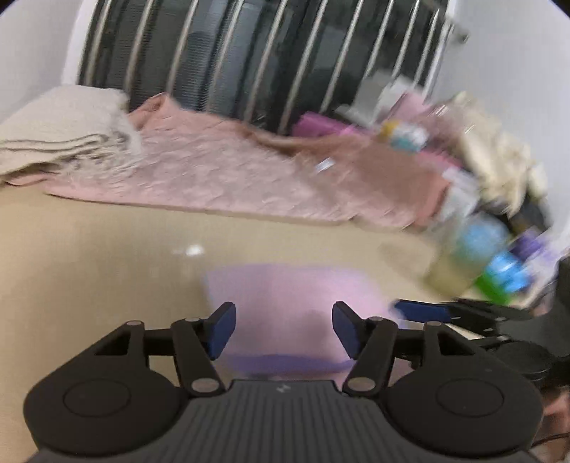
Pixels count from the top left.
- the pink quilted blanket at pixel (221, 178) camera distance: 437 mm
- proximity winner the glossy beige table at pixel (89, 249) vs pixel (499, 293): the glossy beige table at pixel (89, 249)
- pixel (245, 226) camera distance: 332 mm
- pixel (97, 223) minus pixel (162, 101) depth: -382 mm
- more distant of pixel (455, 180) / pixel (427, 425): pixel (455, 180)
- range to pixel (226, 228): 316 mm
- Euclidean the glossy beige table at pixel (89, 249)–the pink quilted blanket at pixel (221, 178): 266 mm
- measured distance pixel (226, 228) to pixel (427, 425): 299 mm
